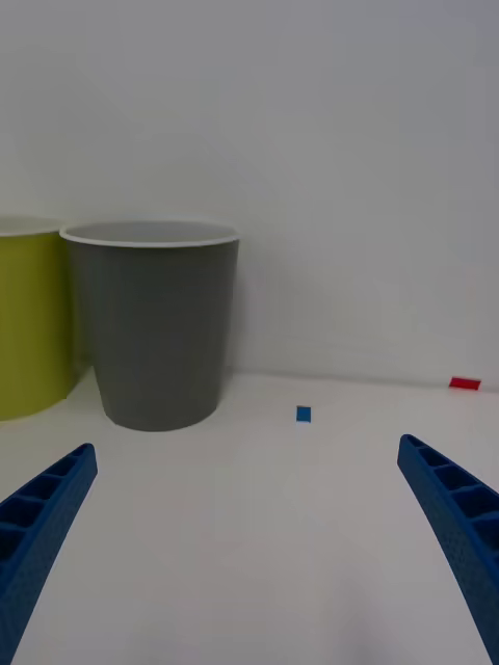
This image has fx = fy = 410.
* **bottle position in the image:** Not in this picture
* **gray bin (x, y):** (156,322)
